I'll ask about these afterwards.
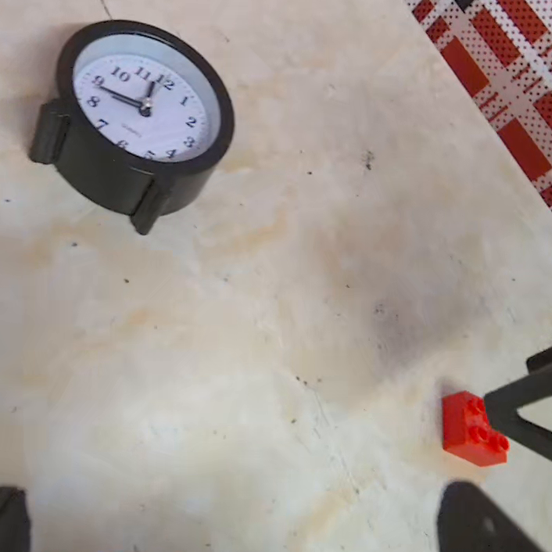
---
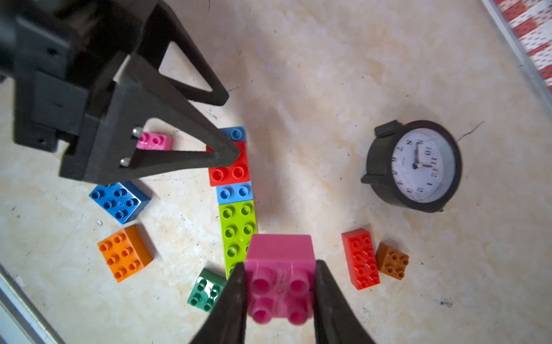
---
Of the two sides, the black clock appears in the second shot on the right.
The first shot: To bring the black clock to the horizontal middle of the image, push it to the right.
